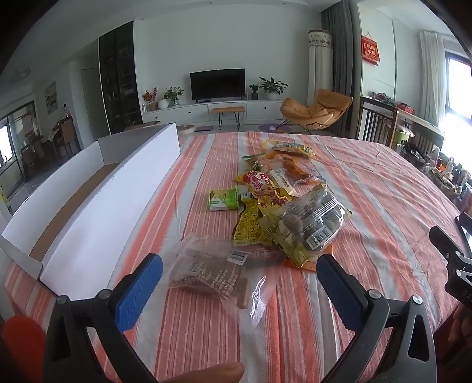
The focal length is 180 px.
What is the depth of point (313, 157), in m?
0.458
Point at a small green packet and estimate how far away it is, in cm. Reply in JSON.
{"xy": [223, 199], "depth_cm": 31.4}
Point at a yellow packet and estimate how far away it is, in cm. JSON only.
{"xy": [251, 227], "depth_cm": 25.1}
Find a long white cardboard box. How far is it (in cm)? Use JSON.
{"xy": [88, 212], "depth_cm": 16.1}
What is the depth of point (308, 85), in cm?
237.7
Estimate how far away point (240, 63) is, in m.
2.226
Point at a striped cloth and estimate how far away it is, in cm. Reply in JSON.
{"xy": [369, 206], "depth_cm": 29.3}
